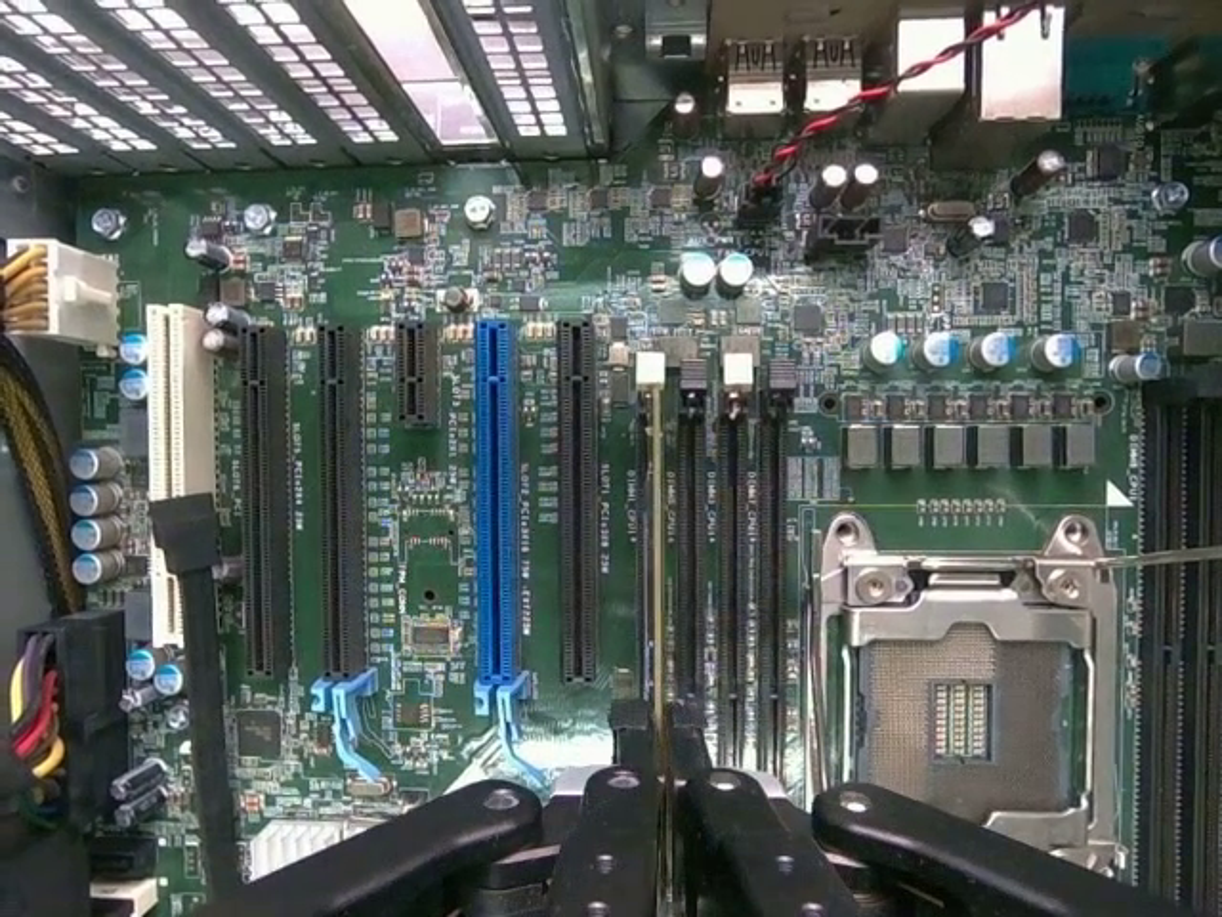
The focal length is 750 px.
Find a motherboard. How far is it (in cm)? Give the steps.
Location: (554, 440)
Edges: (122, 533), (1149, 496)
Span in pixels = sqrt((1149 - 122)**2 + (533 - 496)**2) = 1028 px
Real span ~ 26.4 cm
Depth = focal length * real span / span in pixels = 750 * 26.4 / 1028 = 19.3 cm
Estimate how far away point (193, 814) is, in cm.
20.1
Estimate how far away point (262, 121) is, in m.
0.168
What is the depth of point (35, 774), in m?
0.152
